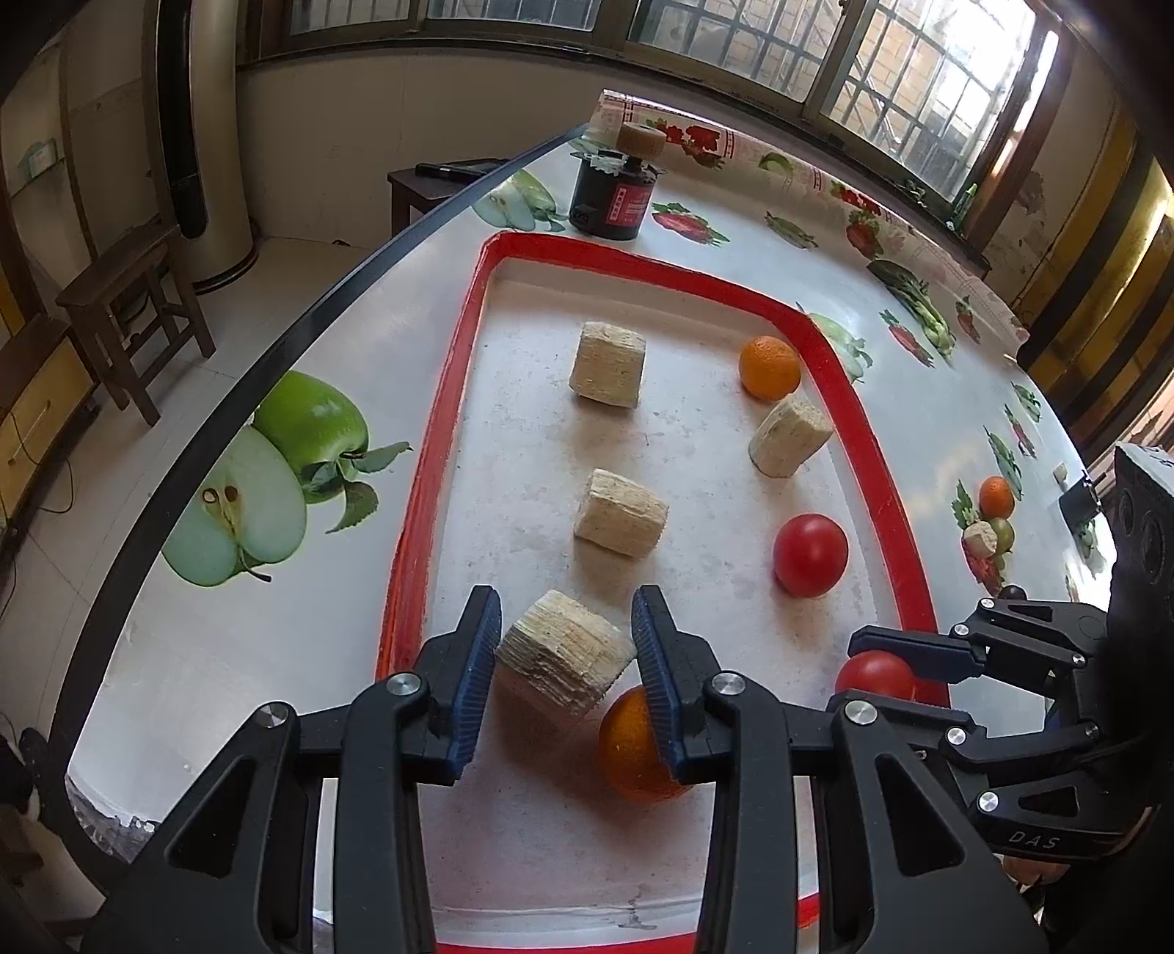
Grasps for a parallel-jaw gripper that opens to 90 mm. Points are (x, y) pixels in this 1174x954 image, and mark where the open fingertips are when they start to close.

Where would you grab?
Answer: [[762, 511], [828, 621]]

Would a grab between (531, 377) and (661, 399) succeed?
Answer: Yes

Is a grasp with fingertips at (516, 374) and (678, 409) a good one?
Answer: Yes

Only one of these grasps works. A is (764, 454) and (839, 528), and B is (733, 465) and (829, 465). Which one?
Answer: B

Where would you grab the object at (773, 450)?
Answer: [[742, 412], [816, 485]]

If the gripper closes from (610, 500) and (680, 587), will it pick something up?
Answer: No

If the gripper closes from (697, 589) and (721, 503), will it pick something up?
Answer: No

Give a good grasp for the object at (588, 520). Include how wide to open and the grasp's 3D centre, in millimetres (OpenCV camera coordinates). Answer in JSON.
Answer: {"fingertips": [[587, 594], [626, 468]], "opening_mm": 54, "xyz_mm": [16, 16, 158]}

